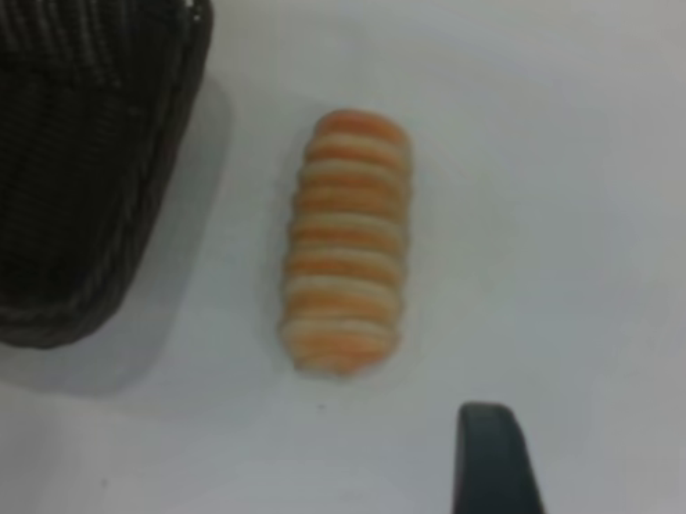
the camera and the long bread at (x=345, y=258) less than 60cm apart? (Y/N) Y.
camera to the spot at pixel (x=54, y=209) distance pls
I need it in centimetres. That's 43.9cm.
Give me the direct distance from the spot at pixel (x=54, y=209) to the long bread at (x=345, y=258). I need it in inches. I'd say 6.1in.
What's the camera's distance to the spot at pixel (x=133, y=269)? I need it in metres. The camera is 0.375m from the spot at pixel (x=133, y=269).
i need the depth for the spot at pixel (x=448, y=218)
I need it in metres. Roughly 0.473m from the viewpoint.
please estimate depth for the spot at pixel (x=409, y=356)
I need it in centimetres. 44.0cm, roughly.
